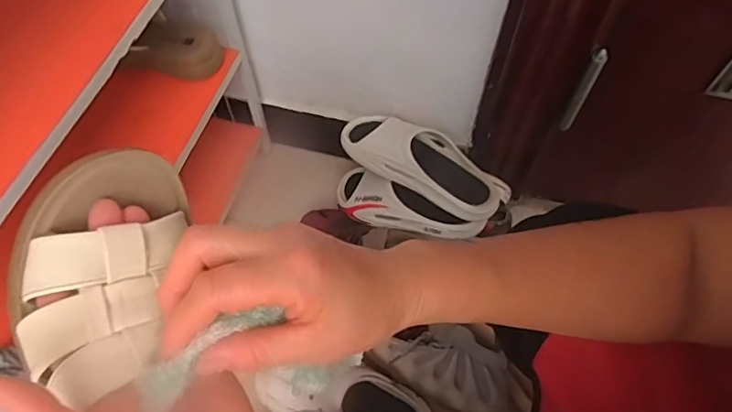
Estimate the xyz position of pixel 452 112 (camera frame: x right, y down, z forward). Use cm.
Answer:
(13.9, -15.1, 83.2)

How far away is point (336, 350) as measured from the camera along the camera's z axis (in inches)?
10.09

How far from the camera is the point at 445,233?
0.789 meters

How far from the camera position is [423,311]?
0.931 ft

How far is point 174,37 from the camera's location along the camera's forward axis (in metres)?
0.736

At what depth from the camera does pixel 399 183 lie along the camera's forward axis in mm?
806

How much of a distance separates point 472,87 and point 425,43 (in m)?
0.106

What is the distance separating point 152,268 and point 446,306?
0.161m

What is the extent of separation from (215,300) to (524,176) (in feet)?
2.661

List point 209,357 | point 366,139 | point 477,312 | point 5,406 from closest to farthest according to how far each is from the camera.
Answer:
1. point 5,406
2. point 209,357
3. point 477,312
4. point 366,139

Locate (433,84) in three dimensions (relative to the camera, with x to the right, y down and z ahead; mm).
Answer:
(104, -187, 795)

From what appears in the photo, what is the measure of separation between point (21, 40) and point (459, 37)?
509 millimetres

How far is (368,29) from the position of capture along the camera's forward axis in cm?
73.4

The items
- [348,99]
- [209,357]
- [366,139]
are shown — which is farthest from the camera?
[348,99]

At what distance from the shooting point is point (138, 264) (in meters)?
0.270

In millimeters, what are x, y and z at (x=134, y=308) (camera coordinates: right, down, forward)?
(-117, 51, 259)

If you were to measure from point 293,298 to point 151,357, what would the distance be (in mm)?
74

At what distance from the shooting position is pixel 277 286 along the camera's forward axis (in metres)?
0.235

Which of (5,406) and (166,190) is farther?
(166,190)

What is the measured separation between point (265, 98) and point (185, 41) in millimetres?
200

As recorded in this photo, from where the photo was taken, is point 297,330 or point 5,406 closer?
point 5,406

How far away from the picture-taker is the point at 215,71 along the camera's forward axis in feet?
2.456
